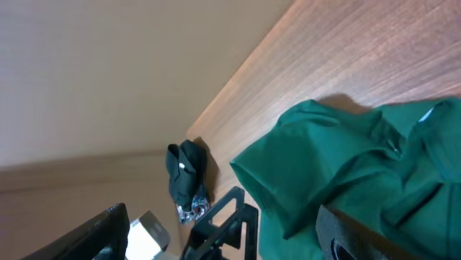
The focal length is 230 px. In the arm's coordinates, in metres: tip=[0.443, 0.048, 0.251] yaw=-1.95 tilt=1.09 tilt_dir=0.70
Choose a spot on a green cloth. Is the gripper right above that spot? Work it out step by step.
Green cloth: pixel (369, 163)
Where the gripper would land: (444, 169)
Error right in the image ~ -0.058 m
Error up in the image ~ -0.002 m
Image right, in the arm's axes = (cos(yaw), sin(yaw)) = (cos(-1.95), sin(-1.95)) = (-0.370, -0.929)
Image up, in the arm's axes = (-sin(yaw), cos(yaw)) = (0.929, -0.370)
Move = error right * image right + error up * image up = -0.058 * (-0.370, -0.929) + (-0.002) * (0.929, -0.370) = (0.020, 0.055) m
Goal = tip + move = (0.443, 0.048) + (0.020, 0.055) = (0.463, 0.103) m
Length of the move = sqrt(0.020**2 + 0.055**2) = 0.059 m
Lined up (within 0.02 m)? 0.059 >= 0.02, so no
